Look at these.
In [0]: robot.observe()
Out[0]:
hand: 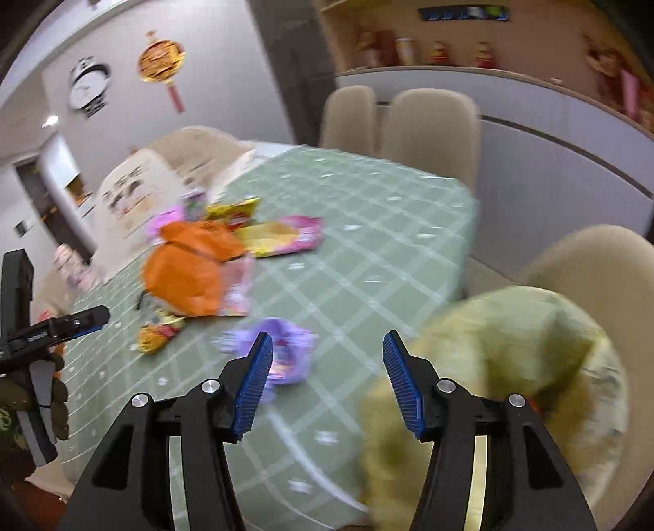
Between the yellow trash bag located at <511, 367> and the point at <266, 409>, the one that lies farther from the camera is the point at <266, 409>.
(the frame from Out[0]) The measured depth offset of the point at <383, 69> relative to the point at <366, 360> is 71 cm.
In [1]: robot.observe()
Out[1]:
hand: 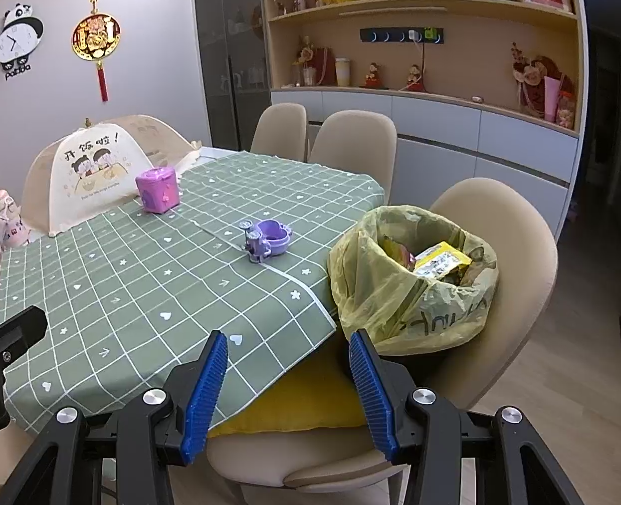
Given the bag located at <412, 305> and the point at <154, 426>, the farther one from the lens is the bag located at <412, 305>.
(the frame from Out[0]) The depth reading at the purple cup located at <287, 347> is 22 cm.
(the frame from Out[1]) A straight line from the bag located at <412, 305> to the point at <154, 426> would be 33 cm long.
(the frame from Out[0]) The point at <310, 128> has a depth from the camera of 179 cm.
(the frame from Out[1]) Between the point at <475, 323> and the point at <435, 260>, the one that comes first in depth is the point at <475, 323>.
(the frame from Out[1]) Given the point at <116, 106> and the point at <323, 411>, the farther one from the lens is the point at <116, 106>.
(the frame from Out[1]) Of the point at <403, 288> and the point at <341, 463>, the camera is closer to the point at <403, 288>.
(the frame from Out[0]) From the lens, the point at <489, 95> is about 62 cm away.
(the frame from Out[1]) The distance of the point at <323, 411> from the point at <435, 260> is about 34 cm.
